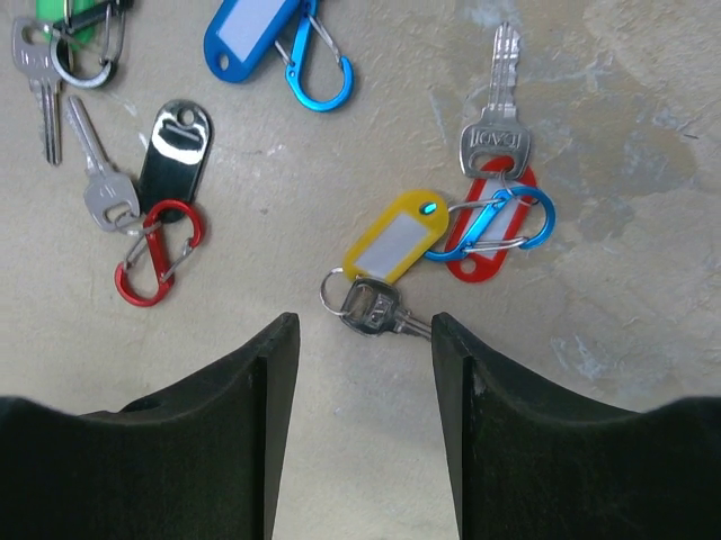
[request] From the camera's view, does putting your hand on the right side of the red clip at pixel (153, 236) and pushing move the red clip at pixel (153, 236) toward the yellow tag at pixel (414, 222)?
[reply] no
[request] With zero at the image's left edge, would a horizontal ruler reading at the yellow tag at pixel (414, 222) exceed one at the red clip at pixel (153, 236)?
[reply] yes
[request] Would the test x > width / 2 evaluate to true for the blue tag at pixel (243, 28)?
[reply] no
